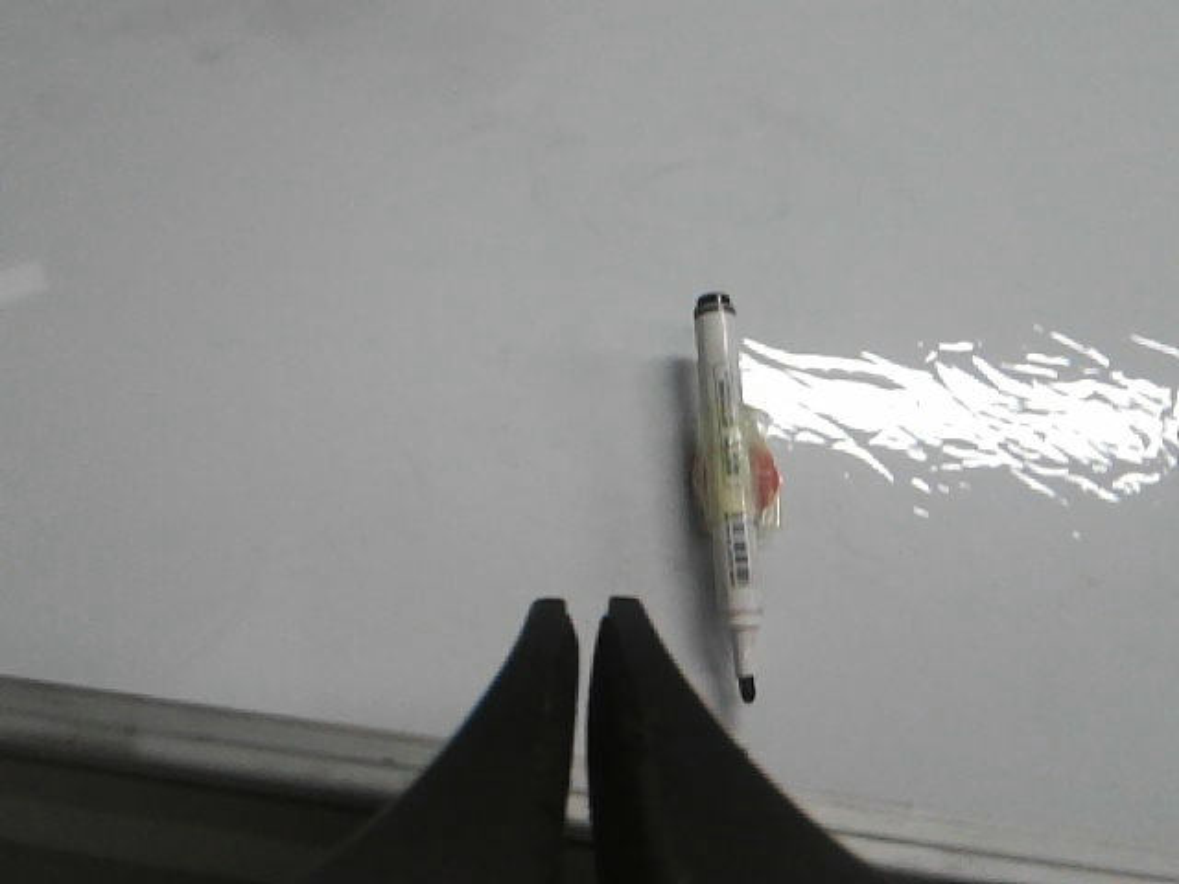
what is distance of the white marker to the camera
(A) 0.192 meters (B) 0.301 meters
(B)
